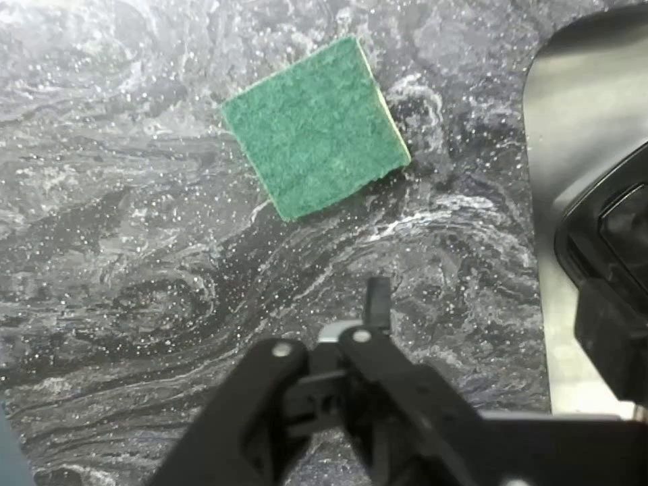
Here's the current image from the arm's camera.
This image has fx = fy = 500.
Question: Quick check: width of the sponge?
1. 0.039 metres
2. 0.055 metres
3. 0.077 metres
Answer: 3

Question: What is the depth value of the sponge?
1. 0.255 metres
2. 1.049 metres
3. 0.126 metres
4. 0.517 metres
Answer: 1

